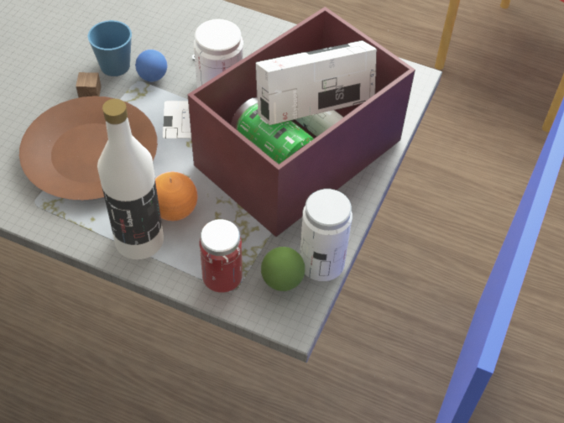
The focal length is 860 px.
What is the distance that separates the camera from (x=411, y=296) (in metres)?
2.144

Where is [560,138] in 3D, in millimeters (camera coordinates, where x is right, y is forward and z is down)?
(417, 1281, -110)

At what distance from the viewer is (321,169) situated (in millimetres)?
1330

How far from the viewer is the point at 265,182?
128.1cm

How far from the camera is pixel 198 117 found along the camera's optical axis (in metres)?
1.325

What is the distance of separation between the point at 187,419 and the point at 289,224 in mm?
758

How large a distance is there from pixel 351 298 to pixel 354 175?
2.462 feet

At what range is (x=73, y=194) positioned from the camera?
1382 millimetres

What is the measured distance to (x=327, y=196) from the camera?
122.8cm

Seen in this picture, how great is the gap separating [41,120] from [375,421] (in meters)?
1.005

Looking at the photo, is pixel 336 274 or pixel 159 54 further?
pixel 159 54

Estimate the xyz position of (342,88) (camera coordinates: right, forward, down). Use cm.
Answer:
(9.7, 136.3, -19.5)

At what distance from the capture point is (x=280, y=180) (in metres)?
1.251

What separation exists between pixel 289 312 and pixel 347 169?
0.873 feet

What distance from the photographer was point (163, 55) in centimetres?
153.6

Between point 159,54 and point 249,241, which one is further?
point 159,54

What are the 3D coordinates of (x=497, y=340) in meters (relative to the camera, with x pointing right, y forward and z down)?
(0.271, 1.077, 0.162)

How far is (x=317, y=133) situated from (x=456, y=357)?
84.2cm

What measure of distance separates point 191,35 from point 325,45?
291 mm

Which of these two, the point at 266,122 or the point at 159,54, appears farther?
the point at 159,54

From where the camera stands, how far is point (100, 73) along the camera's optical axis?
1570 millimetres
